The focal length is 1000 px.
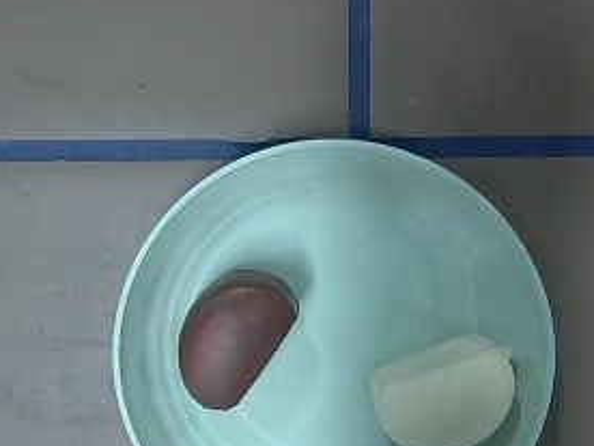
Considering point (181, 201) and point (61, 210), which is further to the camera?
point (61, 210)

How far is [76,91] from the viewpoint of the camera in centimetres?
46.4

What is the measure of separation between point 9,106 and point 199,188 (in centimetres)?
10.1

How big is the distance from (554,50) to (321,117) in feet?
0.36

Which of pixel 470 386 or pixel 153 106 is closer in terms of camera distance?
pixel 470 386

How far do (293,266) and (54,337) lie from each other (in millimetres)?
120

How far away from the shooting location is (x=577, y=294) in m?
0.47

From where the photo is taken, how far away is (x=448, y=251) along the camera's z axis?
0.46 meters

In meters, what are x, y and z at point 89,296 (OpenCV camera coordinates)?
(-0.099, 0.035, 0.475)

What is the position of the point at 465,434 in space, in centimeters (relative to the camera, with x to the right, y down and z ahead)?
(7.4, 9.3, 43.6)

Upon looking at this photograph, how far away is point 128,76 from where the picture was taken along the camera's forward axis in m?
0.46

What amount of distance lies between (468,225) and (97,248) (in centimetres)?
17.3

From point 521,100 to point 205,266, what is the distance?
16.5 centimetres

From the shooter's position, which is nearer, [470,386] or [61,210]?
[470,386]

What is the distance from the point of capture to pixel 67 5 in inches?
18.07

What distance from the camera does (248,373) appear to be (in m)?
0.43

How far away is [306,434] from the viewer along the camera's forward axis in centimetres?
47.6

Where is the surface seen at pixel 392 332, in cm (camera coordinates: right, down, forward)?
(4.5, 5.2, 46.9)

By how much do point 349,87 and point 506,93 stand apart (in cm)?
7.2

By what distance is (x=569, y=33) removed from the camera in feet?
1.49

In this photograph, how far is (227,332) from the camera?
0.43 m
